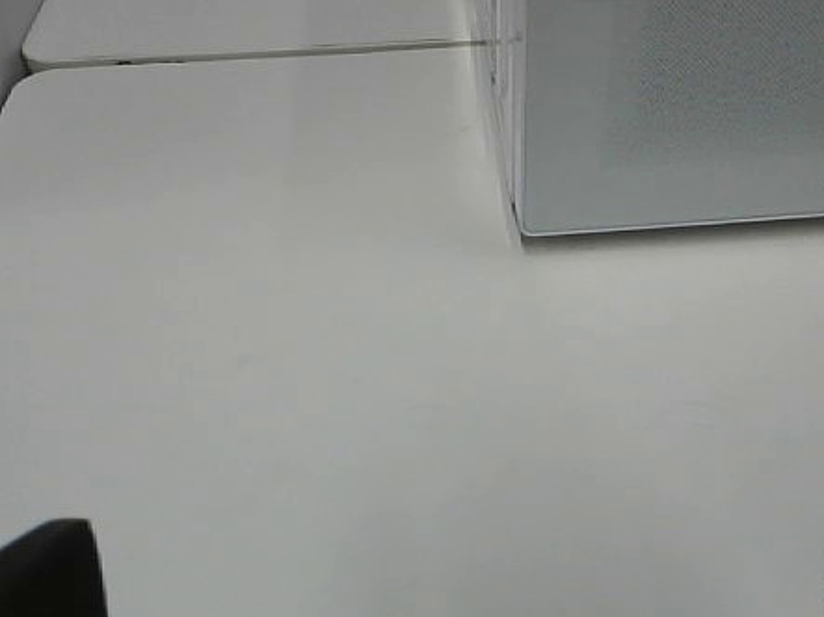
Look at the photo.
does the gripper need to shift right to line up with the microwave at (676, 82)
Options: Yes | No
Yes
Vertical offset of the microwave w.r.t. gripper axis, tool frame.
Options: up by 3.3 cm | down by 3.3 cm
up by 3.3 cm
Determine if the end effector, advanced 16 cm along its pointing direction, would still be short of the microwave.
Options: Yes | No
Yes
